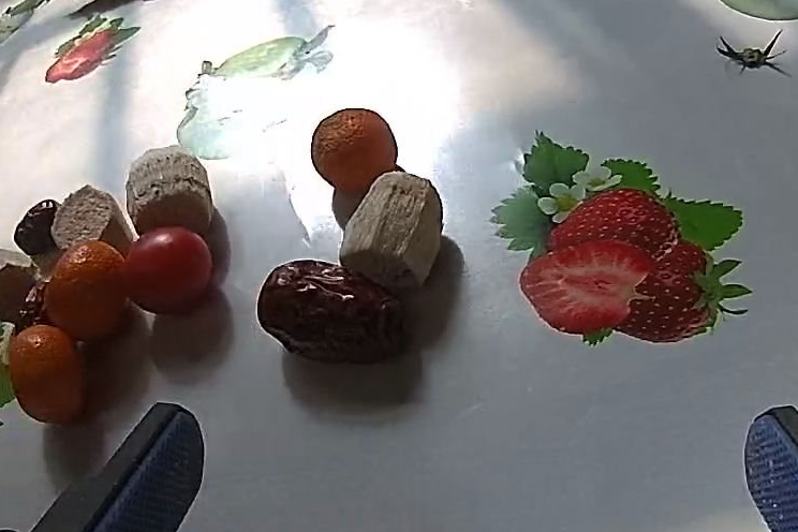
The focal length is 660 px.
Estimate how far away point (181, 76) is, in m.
0.32
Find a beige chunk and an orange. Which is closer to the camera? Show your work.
Beige chunk: pixel (389, 245), depth ~ 18.9 cm
Orange: pixel (354, 148), depth ~ 22.2 cm
Compare the depths: 18.9 < 22.2
Closer to the camera: beige chunk
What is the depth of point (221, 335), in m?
0.20
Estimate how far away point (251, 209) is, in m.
0.24
